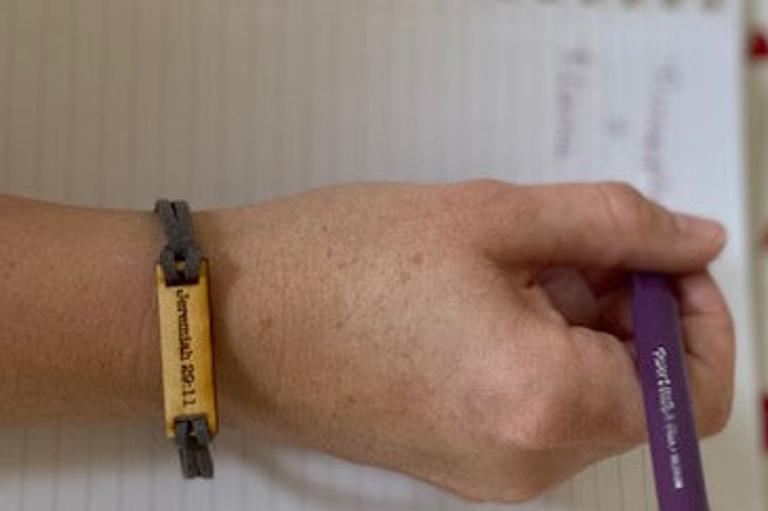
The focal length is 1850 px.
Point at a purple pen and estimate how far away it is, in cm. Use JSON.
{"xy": [674, 438], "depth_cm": 40.7}
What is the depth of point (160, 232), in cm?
41.6
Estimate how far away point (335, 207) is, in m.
0.423
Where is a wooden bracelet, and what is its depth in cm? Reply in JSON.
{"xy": [186, 341], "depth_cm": 40.1}
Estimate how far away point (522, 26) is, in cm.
50.1
